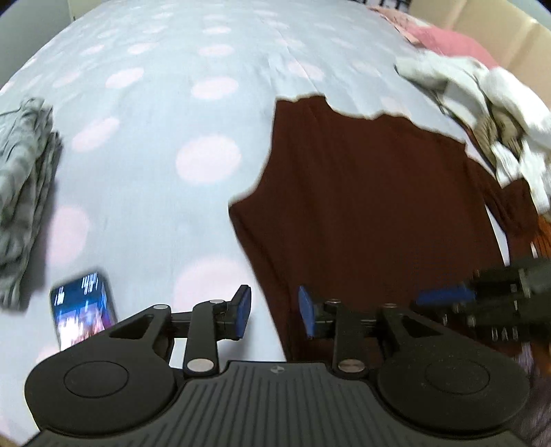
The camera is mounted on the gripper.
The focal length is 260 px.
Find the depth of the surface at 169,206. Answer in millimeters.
237 millimeters.
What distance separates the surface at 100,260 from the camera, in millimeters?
199 millimeters.
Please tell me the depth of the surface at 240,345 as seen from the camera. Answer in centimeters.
19.4 centimeters.
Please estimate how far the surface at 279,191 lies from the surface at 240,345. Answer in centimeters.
14.8 centimeters.
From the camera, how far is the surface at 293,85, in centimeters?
37.0 centimeters.
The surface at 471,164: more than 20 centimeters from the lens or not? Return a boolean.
True
